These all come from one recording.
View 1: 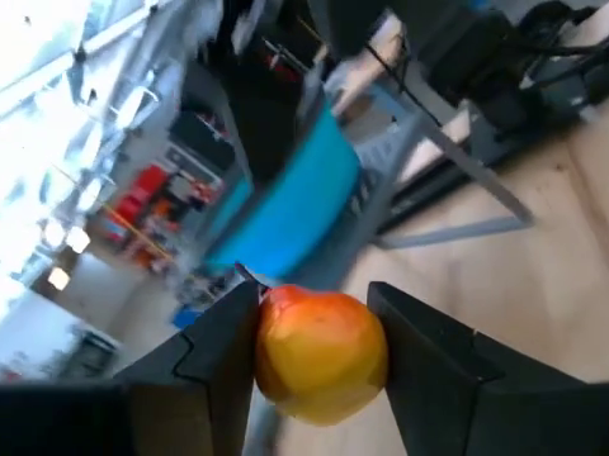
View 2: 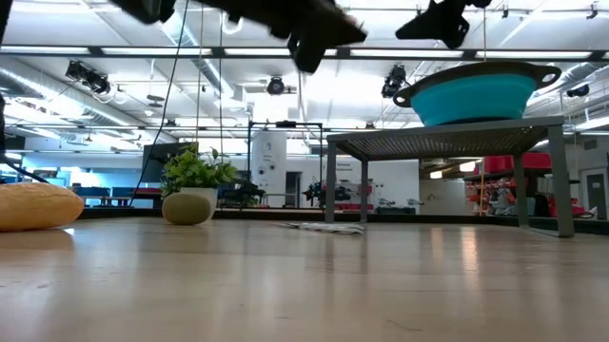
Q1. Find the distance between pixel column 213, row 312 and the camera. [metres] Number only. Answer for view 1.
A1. 0.08

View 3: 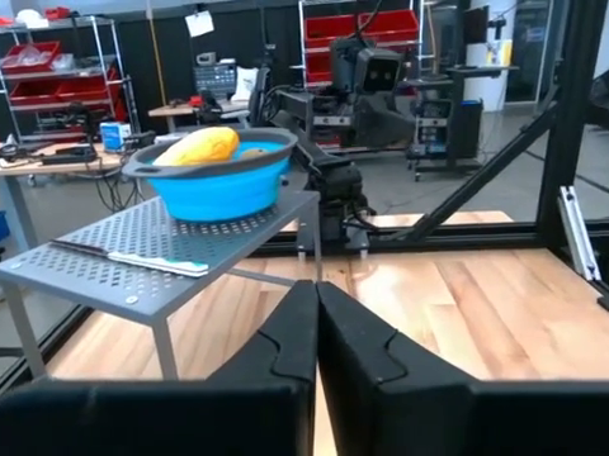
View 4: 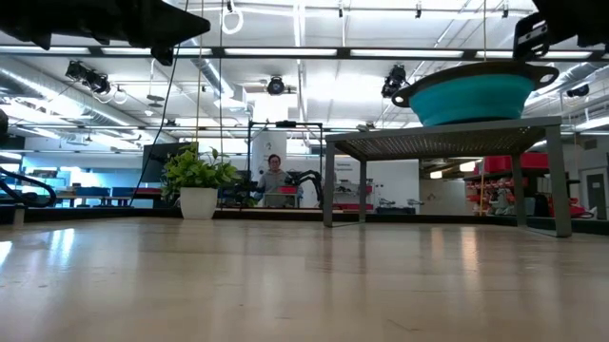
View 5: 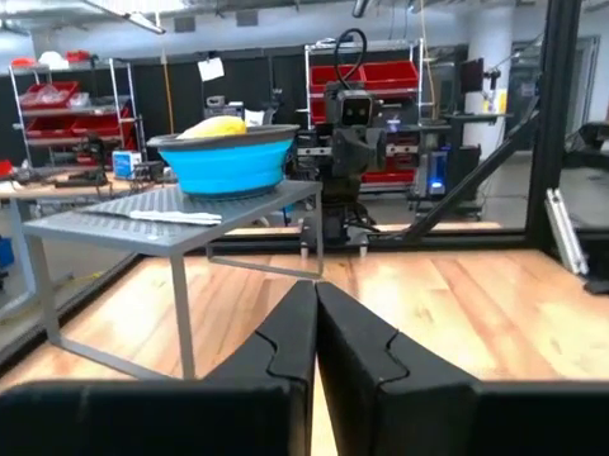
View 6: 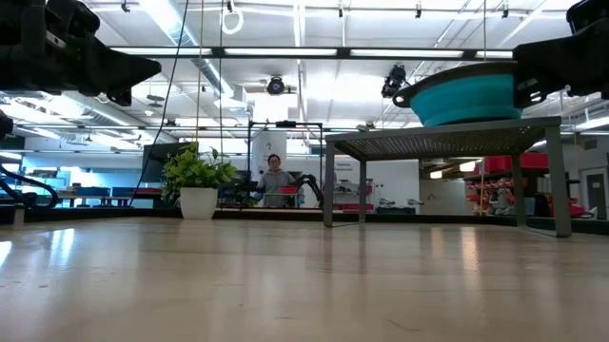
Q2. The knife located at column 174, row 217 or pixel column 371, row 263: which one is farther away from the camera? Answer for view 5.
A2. pixel column 371, row 263

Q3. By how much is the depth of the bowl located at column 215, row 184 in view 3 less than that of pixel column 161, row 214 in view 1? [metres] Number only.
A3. 2.50

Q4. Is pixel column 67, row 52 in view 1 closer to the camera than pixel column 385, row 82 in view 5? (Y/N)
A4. Y

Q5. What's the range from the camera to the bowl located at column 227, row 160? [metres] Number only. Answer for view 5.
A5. 0.48

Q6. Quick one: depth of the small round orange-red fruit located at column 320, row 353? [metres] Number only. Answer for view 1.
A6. 0.09

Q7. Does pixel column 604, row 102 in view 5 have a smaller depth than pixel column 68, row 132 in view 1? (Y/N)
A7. N

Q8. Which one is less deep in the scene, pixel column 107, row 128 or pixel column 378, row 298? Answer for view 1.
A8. pixel column 378, row 298

